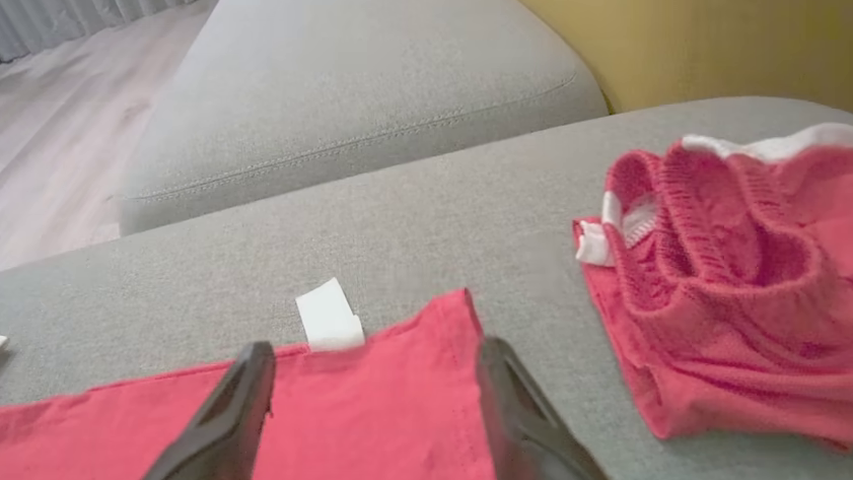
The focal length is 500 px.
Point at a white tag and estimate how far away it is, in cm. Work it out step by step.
Position in the image: (329, 316)
Edge pixels: (302, 325), (351, 309)
Apparent span = √((351 − 302)² + (325 − 309)²) = 52 px
Real span ≈ 2.6 cm
Depth = focal length × real span ÷ apparent span = 500 × 2.6 ÷ 52 = 25.0 cm
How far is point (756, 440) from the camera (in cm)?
17.1
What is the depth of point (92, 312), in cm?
30.9
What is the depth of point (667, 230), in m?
0.204
